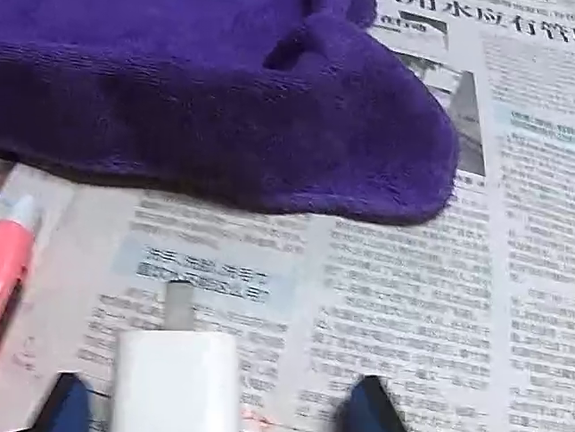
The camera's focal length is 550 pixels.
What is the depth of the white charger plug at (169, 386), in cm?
10.2
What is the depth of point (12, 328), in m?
0.135
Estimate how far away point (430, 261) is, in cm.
14.8
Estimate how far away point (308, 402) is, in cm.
12.5
